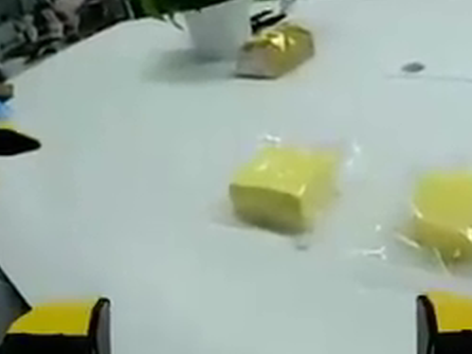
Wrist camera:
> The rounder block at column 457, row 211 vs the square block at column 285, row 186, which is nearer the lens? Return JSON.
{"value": "rounder block"}
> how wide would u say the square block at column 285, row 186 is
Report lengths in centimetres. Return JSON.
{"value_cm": 10}
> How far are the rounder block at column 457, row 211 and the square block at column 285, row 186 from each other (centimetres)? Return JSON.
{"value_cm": 15}
